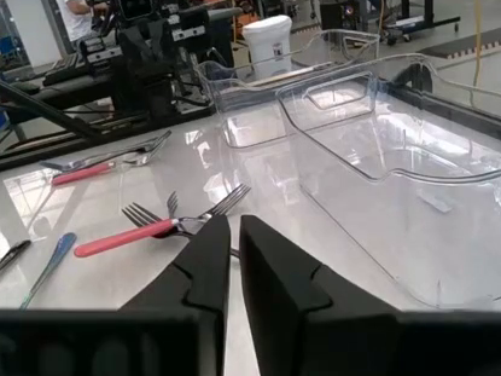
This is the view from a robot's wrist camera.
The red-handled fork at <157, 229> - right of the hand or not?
no
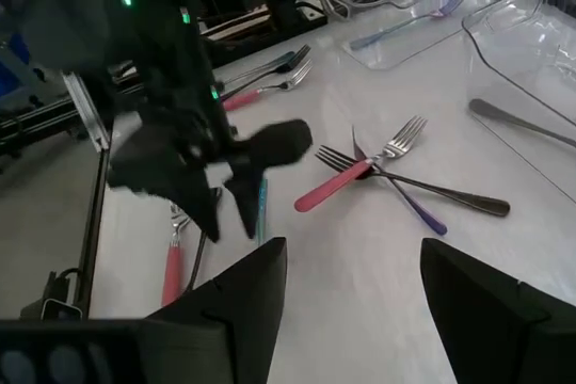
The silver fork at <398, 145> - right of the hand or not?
yes
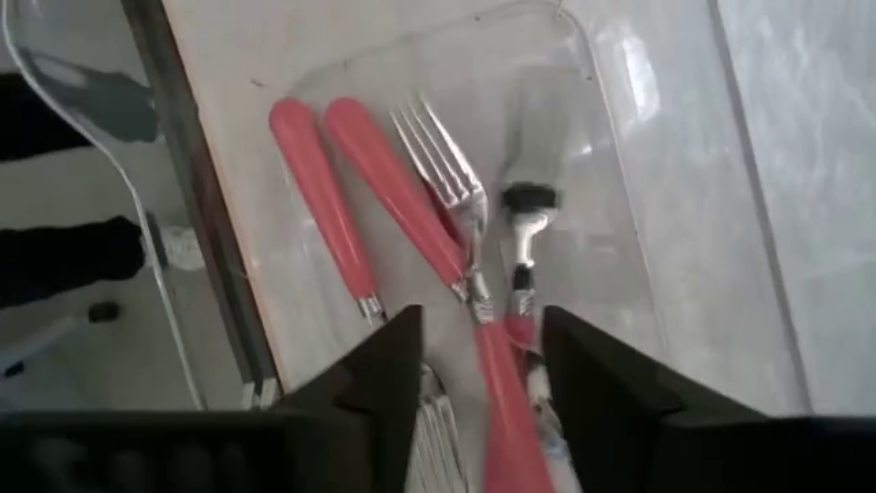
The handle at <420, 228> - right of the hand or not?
no
